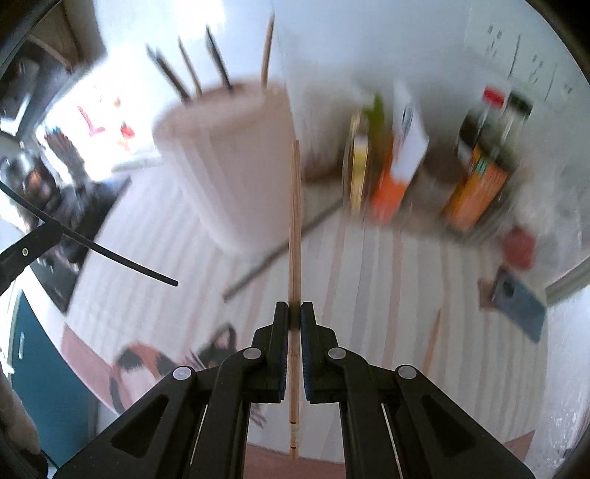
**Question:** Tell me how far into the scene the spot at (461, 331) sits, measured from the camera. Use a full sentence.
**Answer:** The range from the camera to the spot at (461, 331) is 8.6 inches.

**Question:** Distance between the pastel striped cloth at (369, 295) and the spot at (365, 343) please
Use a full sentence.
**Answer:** The real-world distance between the pastel striped cloth at (369, 295) and the spot at (365, 343) is approximately 2.3 inches.

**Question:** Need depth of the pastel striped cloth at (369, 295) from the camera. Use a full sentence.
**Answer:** The z-distance from the camera to the pastel striped cloth at (369, 295) is 10.1 inches.

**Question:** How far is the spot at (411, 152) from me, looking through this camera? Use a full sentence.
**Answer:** From the lens, the spot at (411, 152) is about 6.9 inches away.

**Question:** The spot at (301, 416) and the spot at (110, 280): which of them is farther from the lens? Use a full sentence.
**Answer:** Comparing the spot at (110, 280) and the spot at (301, 416), the more distant object is the spot at (110, 280).

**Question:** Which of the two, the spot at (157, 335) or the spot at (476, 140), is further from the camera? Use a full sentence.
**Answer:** Between the spot at (157, 335) and the spot at (476, 140), the greater distance from the camera belongs to the spot at (157, 335).

